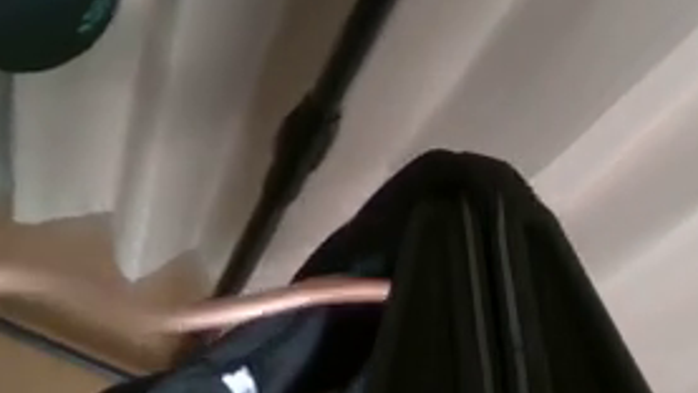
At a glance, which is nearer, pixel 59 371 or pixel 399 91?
pixel 399 91

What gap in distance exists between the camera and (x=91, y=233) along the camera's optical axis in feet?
4.105

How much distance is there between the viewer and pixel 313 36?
2.738 ft

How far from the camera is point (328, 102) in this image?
461mm

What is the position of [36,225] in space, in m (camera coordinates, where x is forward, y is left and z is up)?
(1.232, 0.453, -0.044)

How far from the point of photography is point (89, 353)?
117.2cm

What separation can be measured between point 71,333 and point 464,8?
744 millimetres

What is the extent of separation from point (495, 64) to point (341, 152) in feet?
0.654

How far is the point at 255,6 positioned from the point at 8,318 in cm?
61.6

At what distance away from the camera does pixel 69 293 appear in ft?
3.949

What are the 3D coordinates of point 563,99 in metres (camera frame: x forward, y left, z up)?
(0.753, -0.198, 0.089)

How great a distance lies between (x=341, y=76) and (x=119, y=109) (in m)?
0.646

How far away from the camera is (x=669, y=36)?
64.5cm

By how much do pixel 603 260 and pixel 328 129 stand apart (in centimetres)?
53.8

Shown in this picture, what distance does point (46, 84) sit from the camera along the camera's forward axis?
0.955 metres

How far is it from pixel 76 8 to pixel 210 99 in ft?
0.896

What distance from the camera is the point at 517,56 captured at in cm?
78.9

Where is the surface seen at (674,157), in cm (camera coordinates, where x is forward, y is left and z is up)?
(79.3, -32.2, 3.9)

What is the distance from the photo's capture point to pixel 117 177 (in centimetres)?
116.7
